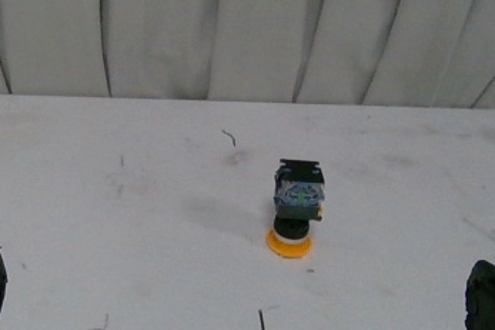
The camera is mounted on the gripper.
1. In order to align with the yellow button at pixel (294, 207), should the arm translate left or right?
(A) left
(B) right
(B)
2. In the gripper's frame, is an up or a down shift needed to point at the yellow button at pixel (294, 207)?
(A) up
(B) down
(B)
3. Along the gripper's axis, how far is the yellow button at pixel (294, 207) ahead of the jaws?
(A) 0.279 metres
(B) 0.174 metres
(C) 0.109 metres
(A)
